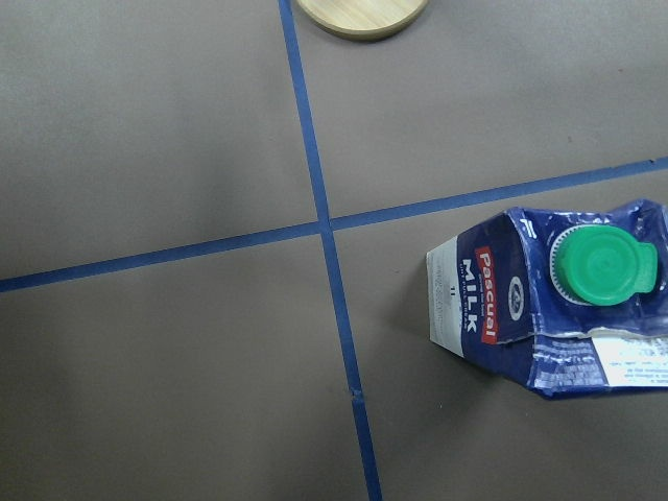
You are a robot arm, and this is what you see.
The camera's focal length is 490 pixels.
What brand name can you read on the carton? The carton's brand name reads Pascual.
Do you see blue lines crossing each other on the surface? Yes, two blue lines cross on the surface.
Find the distance between the milk carton at [491, 314] and the camera. approximately 230 mm
What's the distance to the spot at [435, 407] from the camera position? approximately 372 mm
Is the spot at [374, 183] more than 260 mm from where the picture was taken? yep
What's the depth of the spot at [165, 97] in this frame? approximately 396 mm
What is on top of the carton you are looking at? A round green cap.
